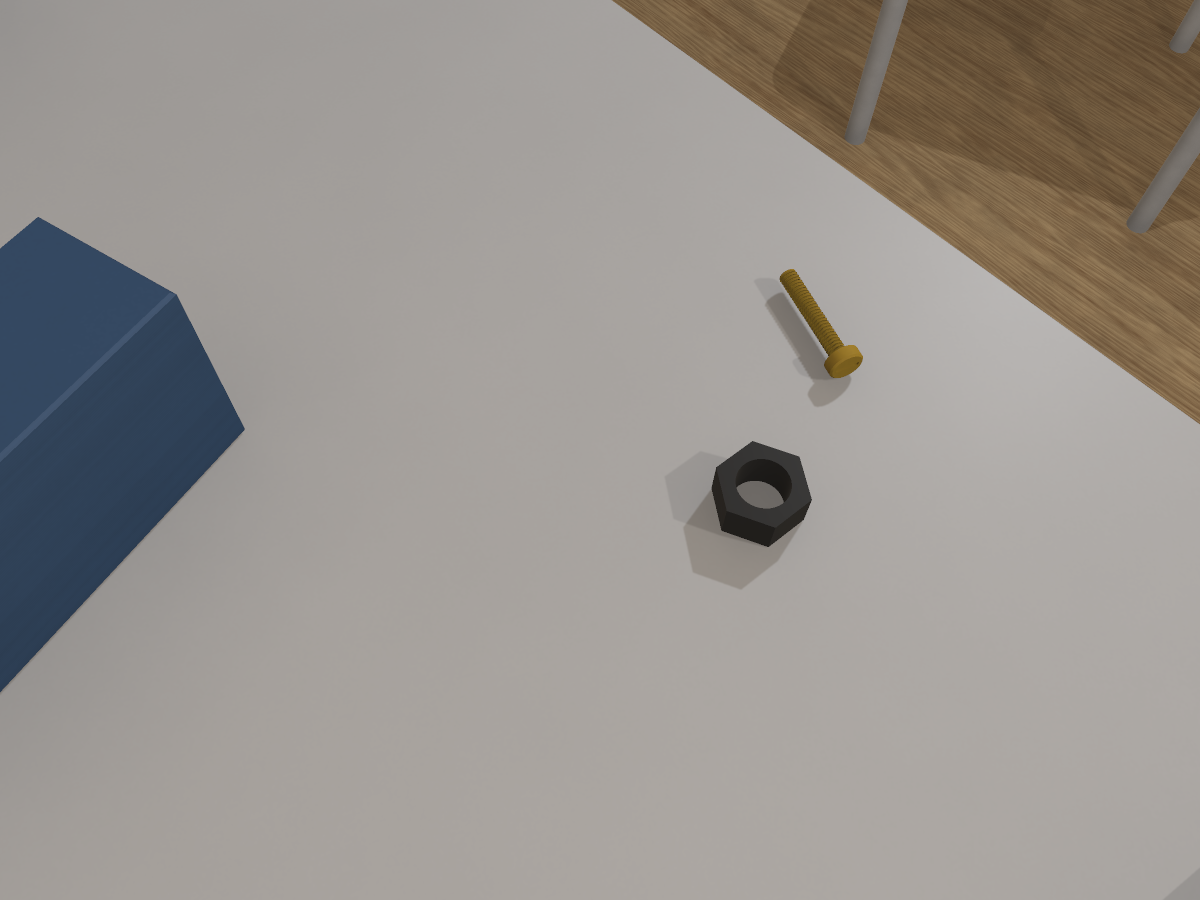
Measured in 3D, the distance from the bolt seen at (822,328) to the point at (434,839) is 0.12 meters.
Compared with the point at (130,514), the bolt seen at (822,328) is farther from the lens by 0.03 meters.
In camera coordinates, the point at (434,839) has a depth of 0.17 meters.
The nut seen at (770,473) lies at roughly 0.20 meters from the camera.
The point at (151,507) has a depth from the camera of 0.20 meters.
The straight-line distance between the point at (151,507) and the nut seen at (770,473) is 0.12 meters.
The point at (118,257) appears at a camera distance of 0.23 meters.
